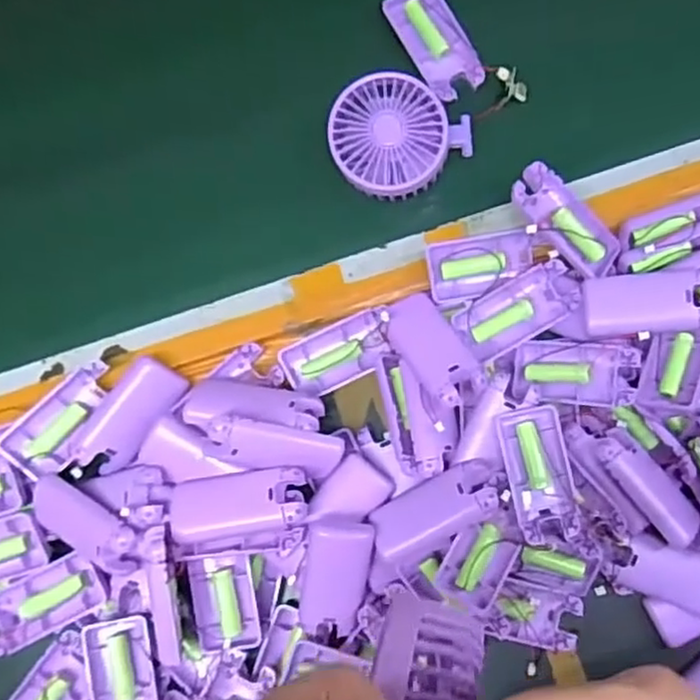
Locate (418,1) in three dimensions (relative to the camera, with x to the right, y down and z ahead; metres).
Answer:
(0.059, -0.271, 0.563)

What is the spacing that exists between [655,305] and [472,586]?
0.790ft

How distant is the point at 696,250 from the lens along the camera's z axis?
498 millimetres

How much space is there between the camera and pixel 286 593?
1.756 ft

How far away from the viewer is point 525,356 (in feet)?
1.678

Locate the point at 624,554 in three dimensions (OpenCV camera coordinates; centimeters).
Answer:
(20.4, 15.1, 47.0)

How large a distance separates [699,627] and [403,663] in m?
0.324

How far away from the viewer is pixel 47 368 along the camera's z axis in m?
0.577

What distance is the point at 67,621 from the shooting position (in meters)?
0.535

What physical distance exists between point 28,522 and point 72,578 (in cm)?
5.2

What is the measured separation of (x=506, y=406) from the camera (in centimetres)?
48.5

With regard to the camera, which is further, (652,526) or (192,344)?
(192,344)

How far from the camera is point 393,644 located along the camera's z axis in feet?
0.832

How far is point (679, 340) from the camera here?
470 mm

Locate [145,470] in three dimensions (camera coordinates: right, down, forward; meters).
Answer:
(-0.141, 0.088, 0.520)

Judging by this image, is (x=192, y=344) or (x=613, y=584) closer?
(x=613, y=584)

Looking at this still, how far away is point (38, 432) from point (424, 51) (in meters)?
0.411

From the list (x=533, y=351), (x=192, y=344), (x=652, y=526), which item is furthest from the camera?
(x=192, y=344)

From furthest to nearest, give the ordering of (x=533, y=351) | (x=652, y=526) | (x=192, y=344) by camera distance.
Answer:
(x=192, y=344), (x=533, y=351), (x=652, y=526)

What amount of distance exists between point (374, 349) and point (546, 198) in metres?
0.174

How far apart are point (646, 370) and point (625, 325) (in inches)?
1.42

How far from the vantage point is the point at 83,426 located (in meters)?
0.549

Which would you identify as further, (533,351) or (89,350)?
(89,350)
